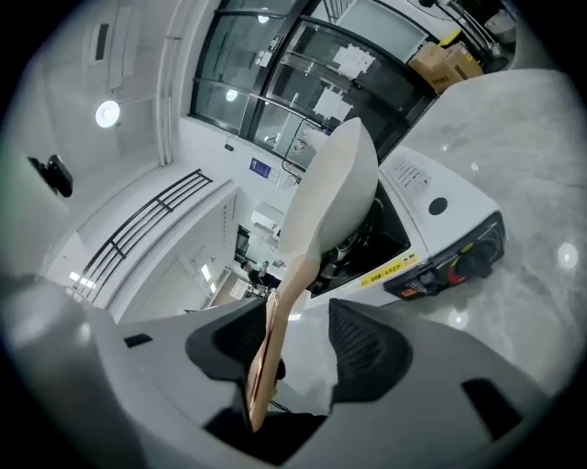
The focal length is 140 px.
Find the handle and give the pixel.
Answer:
(276, 340)

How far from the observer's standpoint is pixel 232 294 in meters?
5.797

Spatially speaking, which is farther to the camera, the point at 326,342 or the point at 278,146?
the point at 278,146

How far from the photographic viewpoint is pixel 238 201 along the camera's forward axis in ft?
11.716

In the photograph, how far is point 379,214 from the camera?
0.207m

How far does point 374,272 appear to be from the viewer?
0.161m

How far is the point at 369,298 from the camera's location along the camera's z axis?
170 mm

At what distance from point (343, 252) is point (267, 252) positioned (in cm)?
390.9

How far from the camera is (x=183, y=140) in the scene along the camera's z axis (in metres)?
2.562

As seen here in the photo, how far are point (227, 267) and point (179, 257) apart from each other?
4117 millimetres

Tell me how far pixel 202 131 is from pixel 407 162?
3866mm

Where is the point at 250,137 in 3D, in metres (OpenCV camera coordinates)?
(-0.991, -2.070, 2.540)

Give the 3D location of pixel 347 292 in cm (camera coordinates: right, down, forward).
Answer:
(7.4, 8.6, 19.1)

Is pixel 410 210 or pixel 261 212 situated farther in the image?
pixel 261 212

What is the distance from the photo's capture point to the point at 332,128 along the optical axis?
203.8cm

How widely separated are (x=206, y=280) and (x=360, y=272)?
5082mm

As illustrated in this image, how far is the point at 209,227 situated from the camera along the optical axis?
340.4cm
